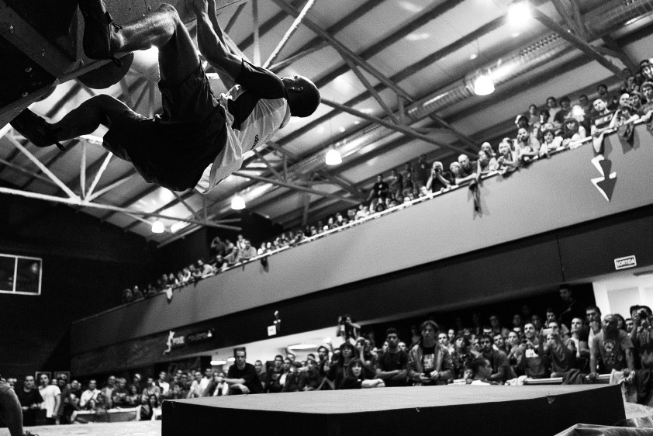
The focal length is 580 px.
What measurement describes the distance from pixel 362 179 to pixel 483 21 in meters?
6.62

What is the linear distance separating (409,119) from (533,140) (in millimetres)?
3601

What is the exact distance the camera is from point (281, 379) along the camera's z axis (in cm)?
924

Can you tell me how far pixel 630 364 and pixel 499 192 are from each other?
12.9ft

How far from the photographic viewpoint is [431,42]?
1086 centimetres

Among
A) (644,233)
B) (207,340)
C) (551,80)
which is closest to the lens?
(644,233)

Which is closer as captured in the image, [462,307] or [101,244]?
[462,307]

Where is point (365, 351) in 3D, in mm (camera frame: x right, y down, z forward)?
(520, 1770, 7620)

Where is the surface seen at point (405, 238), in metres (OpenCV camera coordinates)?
(1.47, 0.38, 10.73)

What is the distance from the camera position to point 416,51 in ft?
36.6

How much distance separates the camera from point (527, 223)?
354 inches

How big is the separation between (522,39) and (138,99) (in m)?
7.30

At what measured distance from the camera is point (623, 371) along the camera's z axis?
19.6 feet

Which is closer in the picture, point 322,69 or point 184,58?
point 184,58

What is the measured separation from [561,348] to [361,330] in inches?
227

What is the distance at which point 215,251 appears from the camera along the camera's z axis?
18.2 meters

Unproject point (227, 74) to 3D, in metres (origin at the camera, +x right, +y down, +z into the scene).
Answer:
(-0.44, -0.64, 2.58)

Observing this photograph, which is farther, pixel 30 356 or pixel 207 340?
pixel 30 356

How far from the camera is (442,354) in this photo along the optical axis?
24.2 ft

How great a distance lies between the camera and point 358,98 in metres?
12.8

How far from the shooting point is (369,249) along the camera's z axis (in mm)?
11319

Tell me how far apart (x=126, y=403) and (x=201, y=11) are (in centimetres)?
1330

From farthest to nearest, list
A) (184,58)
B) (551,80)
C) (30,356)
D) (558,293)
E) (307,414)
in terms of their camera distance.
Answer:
1. (30,356)
2. (551,80)
3. (558,293)
4. (184,58)
5. (307,414)
